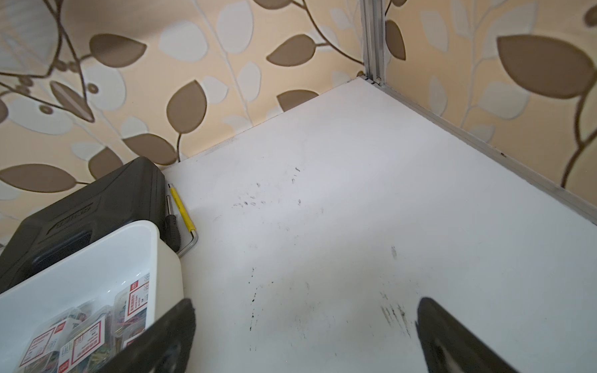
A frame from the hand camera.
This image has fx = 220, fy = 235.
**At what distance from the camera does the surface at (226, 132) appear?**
That's 21.2 in.

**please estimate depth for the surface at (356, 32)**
19.6 in, roughly.

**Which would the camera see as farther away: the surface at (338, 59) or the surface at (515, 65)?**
My answer is the surface at (338, 59).

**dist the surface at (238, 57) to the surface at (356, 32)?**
It's about 10.5 in.

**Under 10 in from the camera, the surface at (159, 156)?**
no

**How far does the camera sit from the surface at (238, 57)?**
Maybe 18.0 in.

